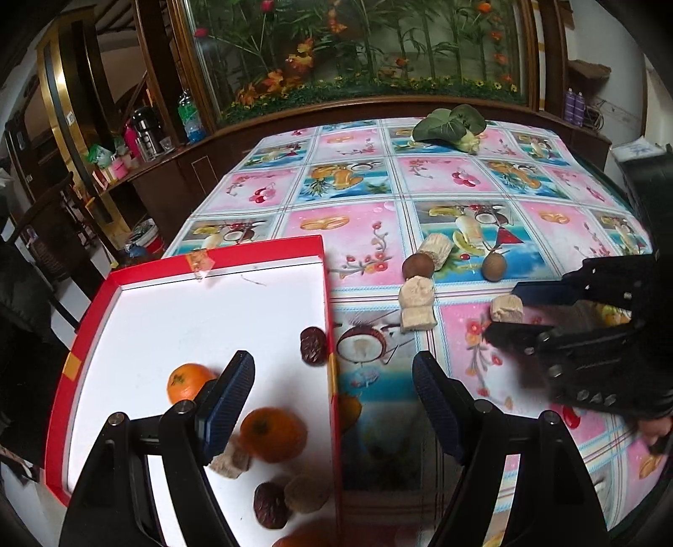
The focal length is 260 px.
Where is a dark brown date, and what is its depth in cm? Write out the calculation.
Location: (311, 338)
Opposite edges: (313, 326), (313, 365)
Size in pixels = 365 - 326 = 39 px
Physical size ≈ 2.5 cm
Depth = focal length · physical size / size in pixels = 260 · 2.5 / 39 = 16.7 cm
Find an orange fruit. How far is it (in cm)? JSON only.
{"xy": [272, 434], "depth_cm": 10.9}
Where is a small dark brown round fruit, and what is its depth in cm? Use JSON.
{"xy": [417, 264], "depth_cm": 18.5}
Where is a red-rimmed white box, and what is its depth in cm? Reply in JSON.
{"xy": [150, 319], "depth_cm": 20.2}
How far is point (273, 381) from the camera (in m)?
0.156
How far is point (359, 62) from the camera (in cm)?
90.9
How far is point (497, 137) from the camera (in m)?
0.401
